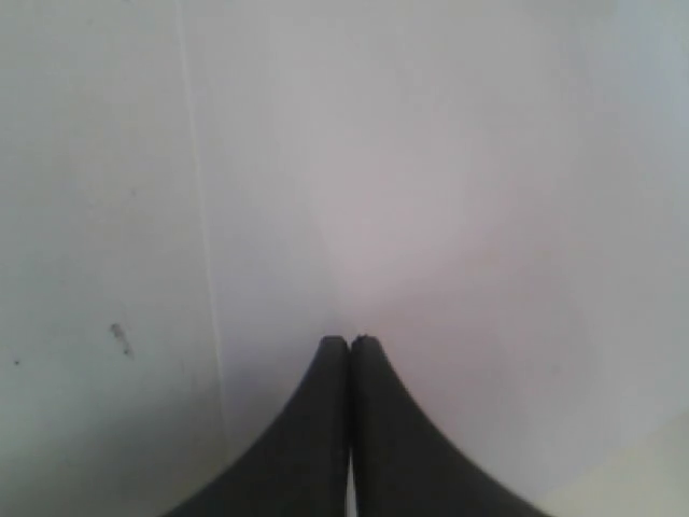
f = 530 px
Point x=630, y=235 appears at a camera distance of 230 mm.
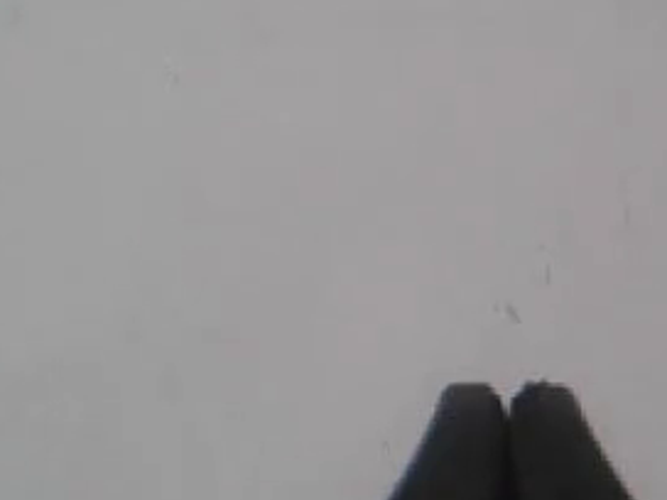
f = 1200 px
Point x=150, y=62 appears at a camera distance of 465 mm.
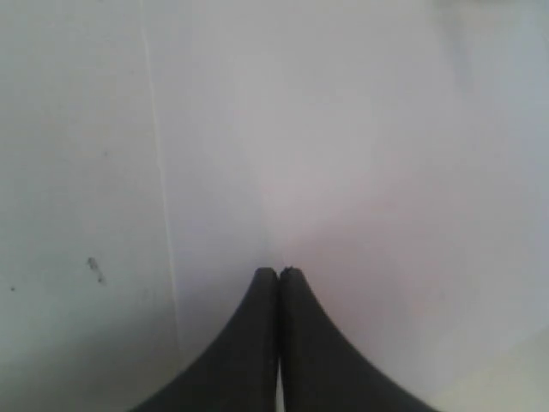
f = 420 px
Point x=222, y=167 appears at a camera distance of 132 mm.
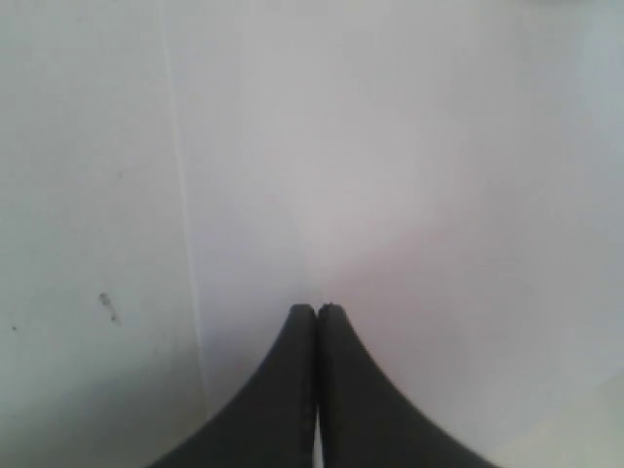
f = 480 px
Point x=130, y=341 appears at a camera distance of 107 mm.
